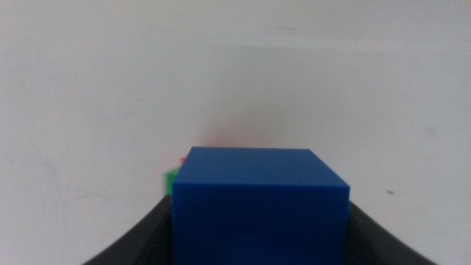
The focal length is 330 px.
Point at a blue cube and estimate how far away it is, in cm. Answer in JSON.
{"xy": [260, 197], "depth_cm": 10.5}
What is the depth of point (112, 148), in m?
0.28
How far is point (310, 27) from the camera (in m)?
0.28
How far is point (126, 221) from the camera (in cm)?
28.4
